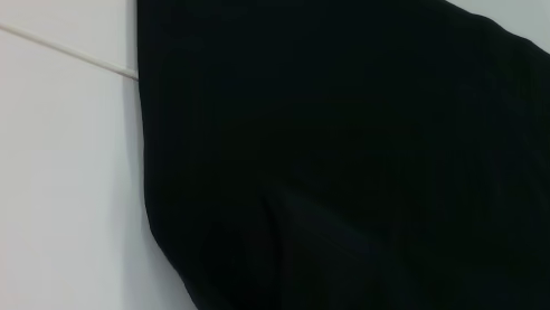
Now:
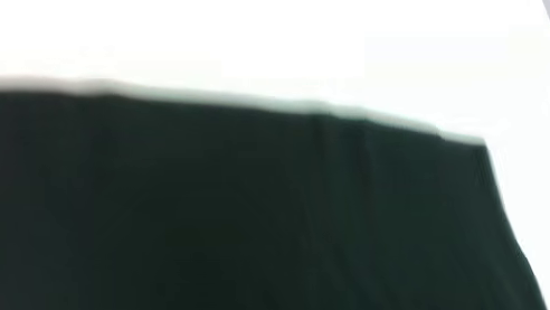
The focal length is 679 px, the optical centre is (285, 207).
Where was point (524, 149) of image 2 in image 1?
out of view
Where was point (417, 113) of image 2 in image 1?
out of view
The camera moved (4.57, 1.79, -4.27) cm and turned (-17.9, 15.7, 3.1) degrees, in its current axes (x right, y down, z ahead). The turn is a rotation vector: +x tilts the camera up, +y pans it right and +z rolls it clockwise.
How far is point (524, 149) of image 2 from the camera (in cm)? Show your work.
Same point in image 1: out of view, so can't triangulate
Estimated depth ≈ 71.9 cm
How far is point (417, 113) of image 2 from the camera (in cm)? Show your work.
Same point in image 1: out of view, so can't triangulate
Estimated depth ≈ 57.1 cm
